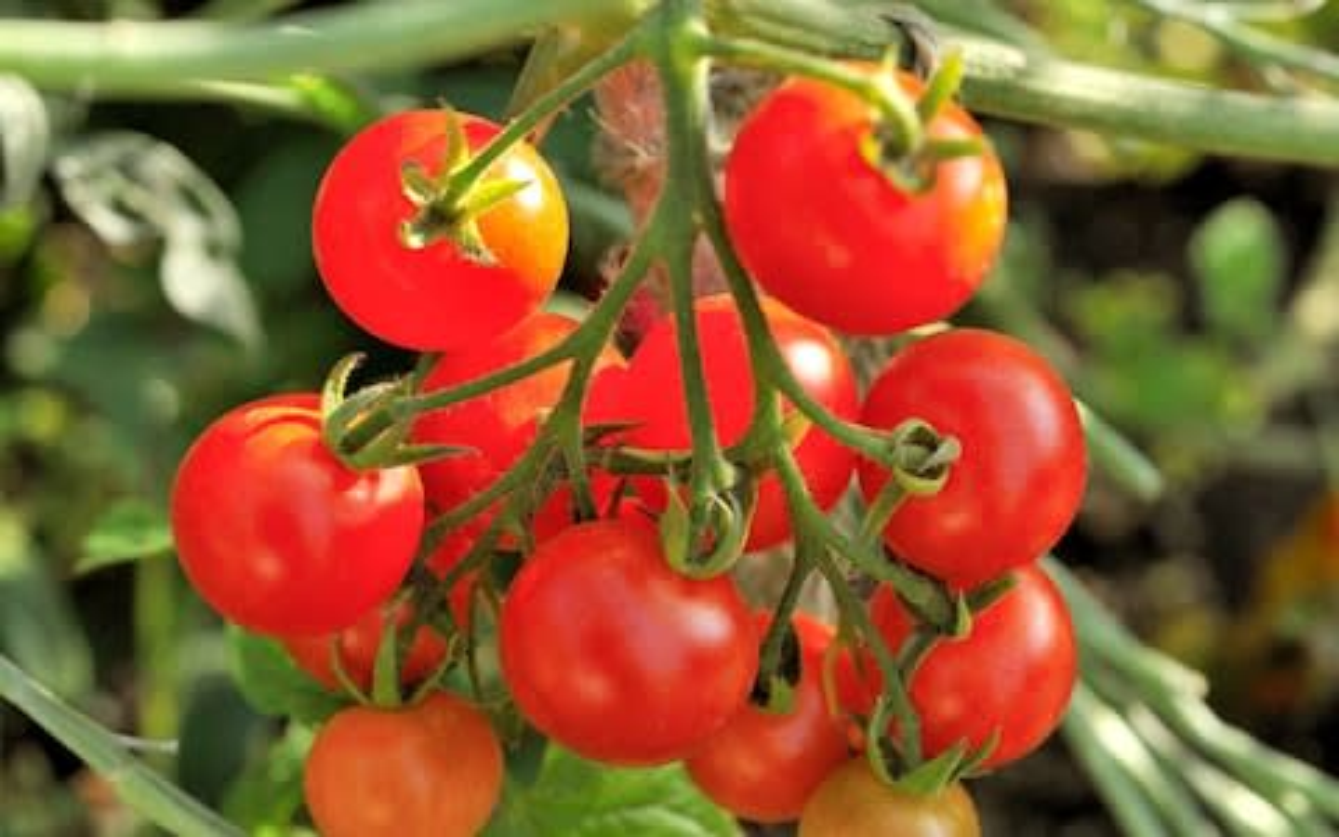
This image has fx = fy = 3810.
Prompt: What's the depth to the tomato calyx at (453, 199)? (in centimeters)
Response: 40.1 cm

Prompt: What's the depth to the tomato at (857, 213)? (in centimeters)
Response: 38.1 cm

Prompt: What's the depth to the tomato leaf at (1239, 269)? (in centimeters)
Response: 83.2 cm

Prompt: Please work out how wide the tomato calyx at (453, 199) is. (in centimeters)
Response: 1.4 cm

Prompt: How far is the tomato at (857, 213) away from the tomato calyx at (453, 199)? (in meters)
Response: 0.046 m

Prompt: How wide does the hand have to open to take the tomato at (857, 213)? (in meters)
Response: 0.028 m

